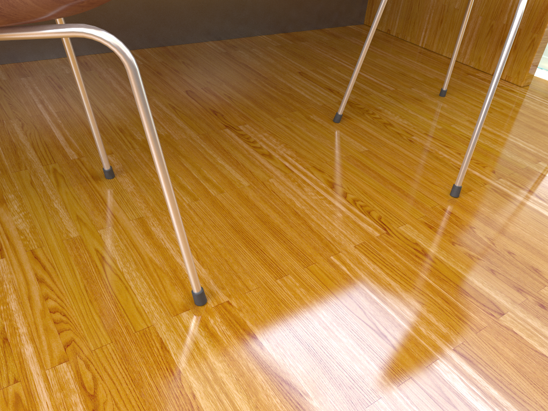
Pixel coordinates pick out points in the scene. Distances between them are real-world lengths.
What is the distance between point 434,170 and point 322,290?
46 centimetres

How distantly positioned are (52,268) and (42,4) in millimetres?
406

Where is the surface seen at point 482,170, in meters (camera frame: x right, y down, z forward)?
(0.46, -0.08, 1.03)

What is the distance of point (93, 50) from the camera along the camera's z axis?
1.40 meters

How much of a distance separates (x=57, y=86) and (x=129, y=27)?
344 millimetres

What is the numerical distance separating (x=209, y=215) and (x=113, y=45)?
0.41 meters

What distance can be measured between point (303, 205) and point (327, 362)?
1.11 feet

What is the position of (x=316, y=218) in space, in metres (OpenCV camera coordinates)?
(0.08, 0.02, 0.84)

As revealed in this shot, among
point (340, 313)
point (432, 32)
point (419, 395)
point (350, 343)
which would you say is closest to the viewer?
point (419, 395)

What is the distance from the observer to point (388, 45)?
1.75 meters

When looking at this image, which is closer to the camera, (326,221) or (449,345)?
(449,345)

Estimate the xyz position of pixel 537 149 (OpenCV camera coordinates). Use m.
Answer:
(0.63, -0.13, 1.14)

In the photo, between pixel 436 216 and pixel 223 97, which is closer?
pixel 436 216

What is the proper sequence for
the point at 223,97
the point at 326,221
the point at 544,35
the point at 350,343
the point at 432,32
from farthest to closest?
the point at 432,32
the point at 544,35
the point at 223,97
the point at 326,221
the point at 350,343

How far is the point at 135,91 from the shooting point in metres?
0.47

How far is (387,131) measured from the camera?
115 cm

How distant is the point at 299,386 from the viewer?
0.56m

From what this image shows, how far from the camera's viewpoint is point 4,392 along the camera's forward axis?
0.53 m

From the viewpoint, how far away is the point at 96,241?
74 cm

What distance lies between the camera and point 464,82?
1487mm

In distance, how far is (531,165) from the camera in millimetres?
1077

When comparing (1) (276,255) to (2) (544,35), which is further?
(2) (544,35)

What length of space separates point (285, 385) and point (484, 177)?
2.23ft
